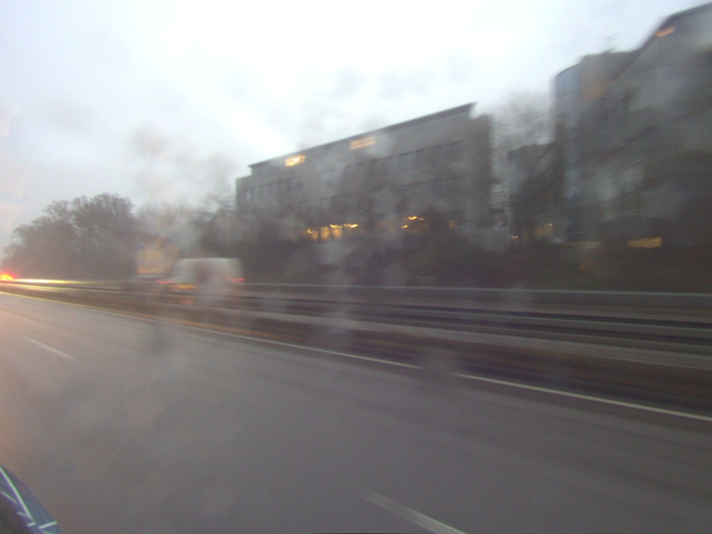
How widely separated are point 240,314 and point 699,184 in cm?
2277

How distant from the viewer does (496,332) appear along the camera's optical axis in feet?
23.8

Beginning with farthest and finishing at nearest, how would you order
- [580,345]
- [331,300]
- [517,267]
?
[517,267] > [331,300] > [580,345]

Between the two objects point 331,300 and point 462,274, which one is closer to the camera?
point 331,300

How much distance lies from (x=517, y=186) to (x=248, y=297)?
894 inches

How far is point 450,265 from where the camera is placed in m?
28.3

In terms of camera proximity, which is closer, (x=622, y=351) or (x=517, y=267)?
(x=622, y=351)

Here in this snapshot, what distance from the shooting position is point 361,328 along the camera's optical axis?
1147 centimetres

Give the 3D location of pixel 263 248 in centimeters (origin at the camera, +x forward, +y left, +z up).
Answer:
(4427, 914, 179)

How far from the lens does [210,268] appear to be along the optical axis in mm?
27565

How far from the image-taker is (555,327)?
6.62 metres

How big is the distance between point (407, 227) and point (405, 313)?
28445mm

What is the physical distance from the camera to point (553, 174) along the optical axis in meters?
24.7

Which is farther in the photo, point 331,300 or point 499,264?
point 499,264

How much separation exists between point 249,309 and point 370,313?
4.57 meters

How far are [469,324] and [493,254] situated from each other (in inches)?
940

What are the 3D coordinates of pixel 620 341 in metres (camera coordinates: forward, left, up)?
(5.98, -3.60, -0.98)

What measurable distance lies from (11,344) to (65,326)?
375 centimetres

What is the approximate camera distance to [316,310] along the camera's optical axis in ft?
34.1

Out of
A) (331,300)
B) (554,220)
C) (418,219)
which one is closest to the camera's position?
(331,300)

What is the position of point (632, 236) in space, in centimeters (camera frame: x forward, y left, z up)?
(2716, -1708, 184)

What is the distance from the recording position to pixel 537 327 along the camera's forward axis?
6819mm

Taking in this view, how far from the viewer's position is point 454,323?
780cm
